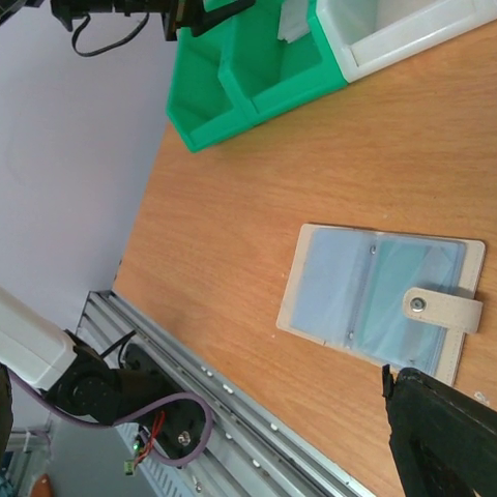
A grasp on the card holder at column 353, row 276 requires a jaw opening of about 9.8 centimeters.
